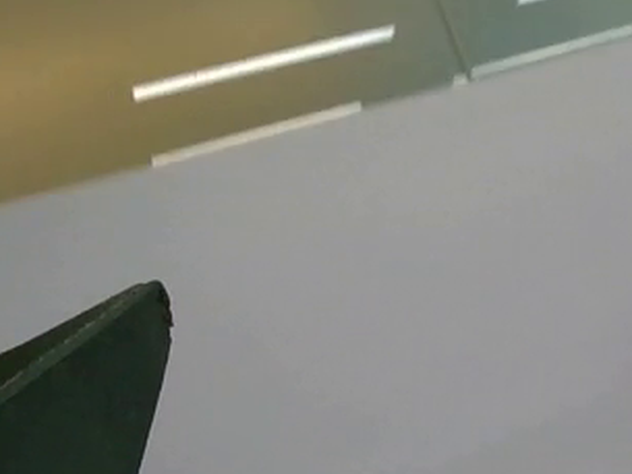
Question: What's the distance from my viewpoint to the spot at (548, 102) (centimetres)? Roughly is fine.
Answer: 86 cm

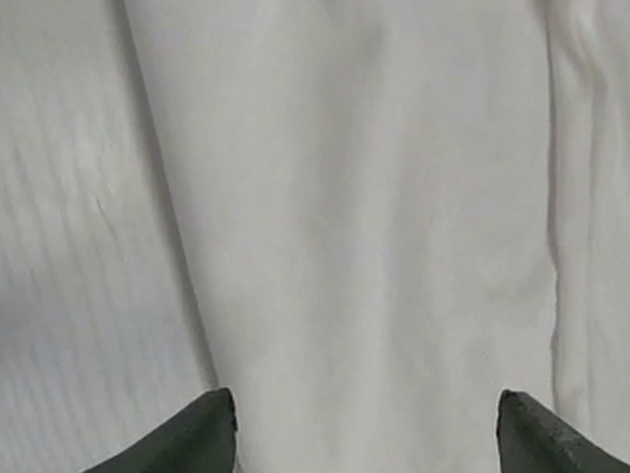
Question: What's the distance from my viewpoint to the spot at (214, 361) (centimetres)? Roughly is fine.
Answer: 20 cm

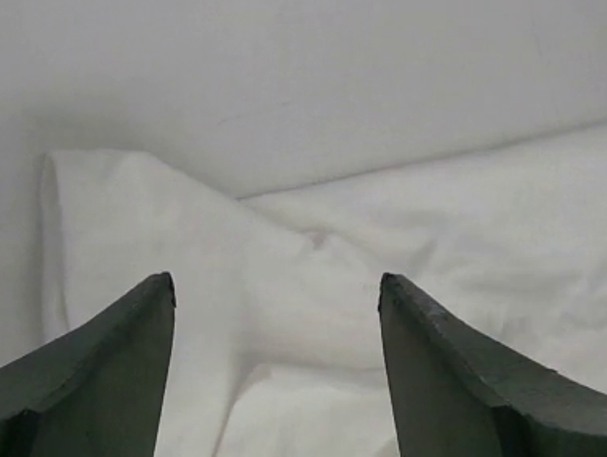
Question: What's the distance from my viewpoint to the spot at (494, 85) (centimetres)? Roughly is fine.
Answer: 34 cm

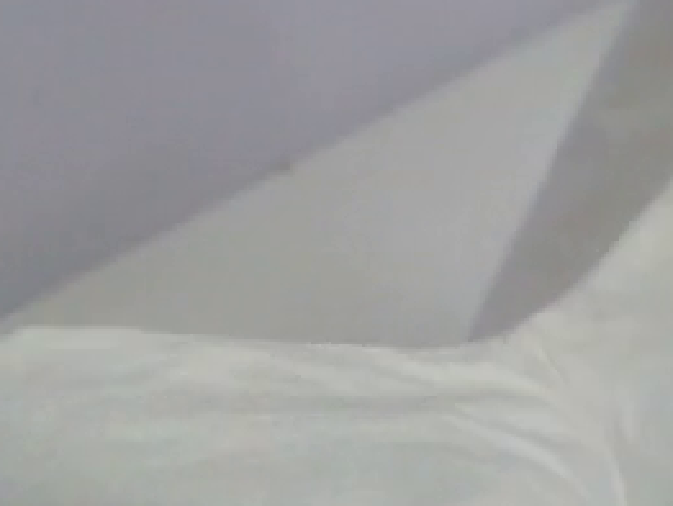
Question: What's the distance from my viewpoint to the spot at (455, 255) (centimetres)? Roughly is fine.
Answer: 70 cm

